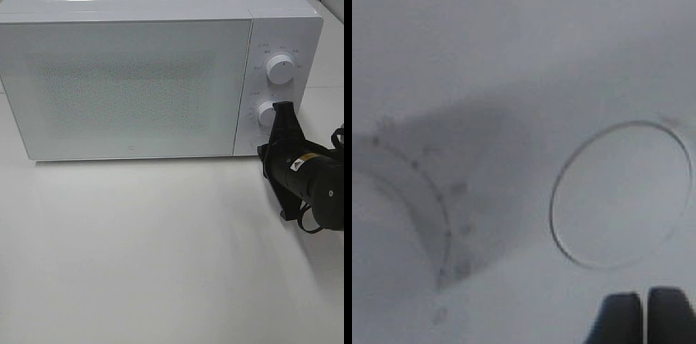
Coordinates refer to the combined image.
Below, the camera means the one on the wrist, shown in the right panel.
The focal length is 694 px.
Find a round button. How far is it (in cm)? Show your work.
Pixel: (621, 195)
Opposite edges: (563, 253), (678, 138)
Size in pixels = √((678 − 563)² + (253 − 138)²) = 163 px
Real size ≈ 3.6 cm
Distance = focal length × real size / size in pixels = 694 × 3.6 / 163 = 15.3 cm
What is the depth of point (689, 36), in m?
0.146
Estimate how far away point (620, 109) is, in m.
0.144
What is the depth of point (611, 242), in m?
0.157
